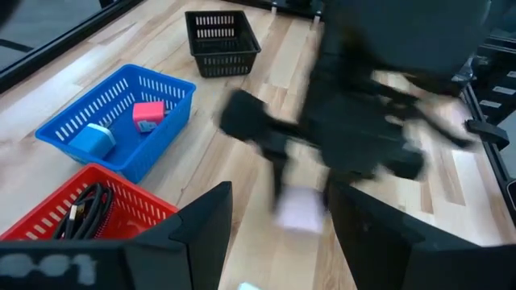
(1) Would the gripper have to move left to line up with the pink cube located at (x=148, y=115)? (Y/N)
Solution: Y
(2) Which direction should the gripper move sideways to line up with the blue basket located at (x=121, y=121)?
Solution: left
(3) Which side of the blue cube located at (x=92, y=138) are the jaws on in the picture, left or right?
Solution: right
